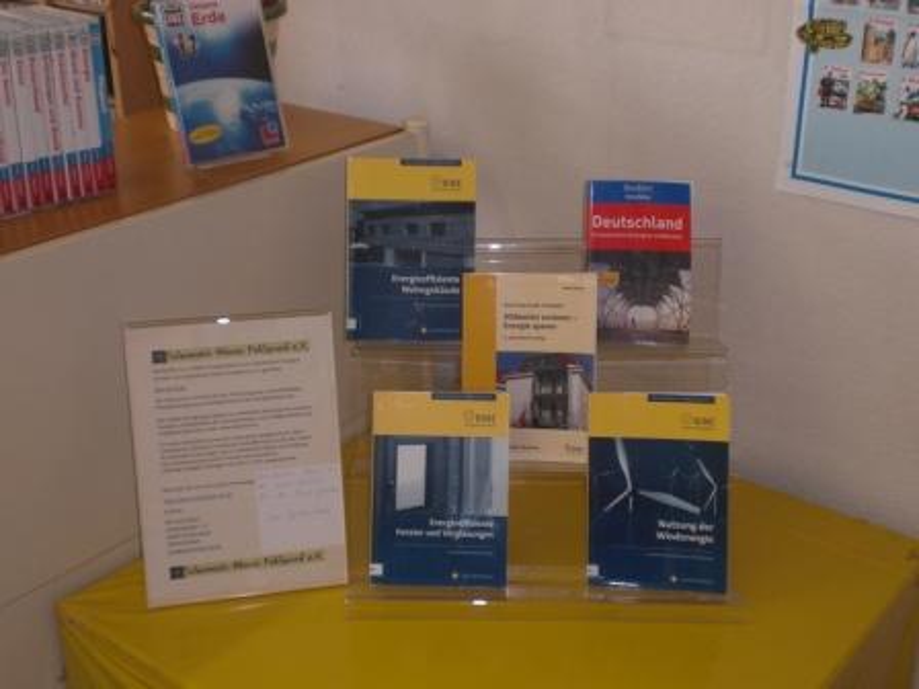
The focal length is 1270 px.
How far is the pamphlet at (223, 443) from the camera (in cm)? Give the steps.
Edges: (230, 317), (230, 599)
Real span ≈ 29.5 cm
Apparent span = 599 − 317 = 282 px
Distance from the camera = focal length × real span / apparent span = 1270 × 29.5 / 282 = 132.9 cm
